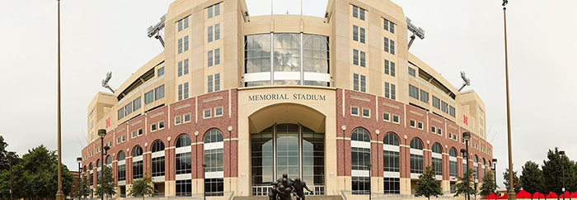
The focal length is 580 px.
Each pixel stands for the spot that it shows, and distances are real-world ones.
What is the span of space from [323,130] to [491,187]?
75.6 ft

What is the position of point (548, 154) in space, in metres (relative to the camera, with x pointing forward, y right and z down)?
(73.81, 33.15, 6.88)

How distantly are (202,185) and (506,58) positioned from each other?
4235 cm

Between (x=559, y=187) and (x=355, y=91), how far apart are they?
1143 inches

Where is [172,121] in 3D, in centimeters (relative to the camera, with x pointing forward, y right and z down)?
(7288, -1458, 275)

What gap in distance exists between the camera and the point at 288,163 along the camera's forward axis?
73250 mm

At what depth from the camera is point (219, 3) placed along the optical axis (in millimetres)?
72062

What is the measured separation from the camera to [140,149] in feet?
262

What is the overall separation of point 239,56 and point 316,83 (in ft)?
32.7

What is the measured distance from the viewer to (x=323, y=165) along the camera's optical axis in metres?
73.5

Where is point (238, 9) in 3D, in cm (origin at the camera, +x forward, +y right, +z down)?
(7062, -608, -1101)

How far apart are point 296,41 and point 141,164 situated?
2746cm

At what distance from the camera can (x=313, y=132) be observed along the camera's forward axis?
7438 centimetres

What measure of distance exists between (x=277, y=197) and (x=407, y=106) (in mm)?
43647

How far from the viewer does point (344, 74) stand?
7038cm

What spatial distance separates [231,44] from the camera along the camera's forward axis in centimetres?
6969

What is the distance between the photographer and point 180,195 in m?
70.6

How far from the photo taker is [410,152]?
75312mm
